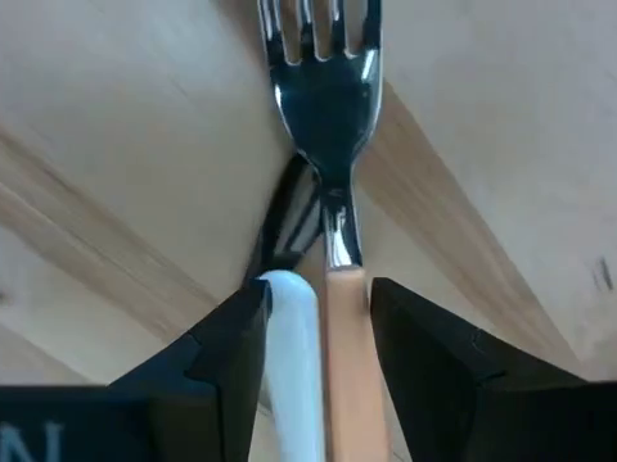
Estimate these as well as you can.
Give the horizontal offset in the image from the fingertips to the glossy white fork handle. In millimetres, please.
left 10
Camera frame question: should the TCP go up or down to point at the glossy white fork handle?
down
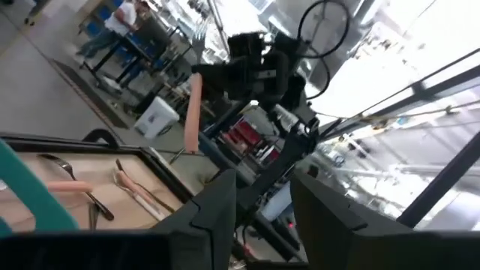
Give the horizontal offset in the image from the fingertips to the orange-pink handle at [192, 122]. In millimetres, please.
left 78
